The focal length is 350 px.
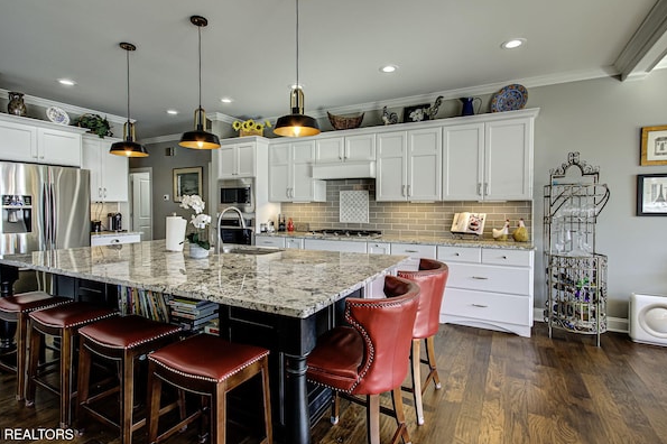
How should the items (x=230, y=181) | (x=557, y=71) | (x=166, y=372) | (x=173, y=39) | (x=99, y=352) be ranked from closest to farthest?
(x=166, y=372), (x=99, y=352), (x=173, y=39), (x=557, y=71), (x=230, y=181)

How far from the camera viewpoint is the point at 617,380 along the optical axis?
2590 millimetres

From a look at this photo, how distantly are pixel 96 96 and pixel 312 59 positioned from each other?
10.2 ft

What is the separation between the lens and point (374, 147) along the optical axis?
4441mm

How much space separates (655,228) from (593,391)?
2.09 meters

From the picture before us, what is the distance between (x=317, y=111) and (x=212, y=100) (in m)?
1.47

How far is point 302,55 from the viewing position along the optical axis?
128 inches

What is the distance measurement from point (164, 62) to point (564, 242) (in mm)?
4554

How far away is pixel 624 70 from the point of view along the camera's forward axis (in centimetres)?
341

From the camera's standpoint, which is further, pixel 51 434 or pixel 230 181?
pixel 230 181

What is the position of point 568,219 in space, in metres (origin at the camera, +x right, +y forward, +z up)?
(2.56, 3.79, 0.03)

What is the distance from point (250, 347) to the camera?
1.58 meters

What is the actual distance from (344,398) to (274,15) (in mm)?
2758

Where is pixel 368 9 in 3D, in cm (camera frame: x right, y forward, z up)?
(25, 251, 155)

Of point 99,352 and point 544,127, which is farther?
point 544,127

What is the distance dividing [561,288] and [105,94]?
5739 mm

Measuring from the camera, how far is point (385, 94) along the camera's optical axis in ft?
14.4

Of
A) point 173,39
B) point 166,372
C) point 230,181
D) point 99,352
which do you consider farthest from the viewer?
point 230,181

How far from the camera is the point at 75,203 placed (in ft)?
14.5

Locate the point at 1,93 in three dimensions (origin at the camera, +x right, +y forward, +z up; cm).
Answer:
(-406, 418, 157)

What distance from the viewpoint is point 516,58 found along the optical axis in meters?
3.34

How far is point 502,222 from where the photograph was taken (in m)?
4.10

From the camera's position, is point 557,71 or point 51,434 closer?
point 51,434
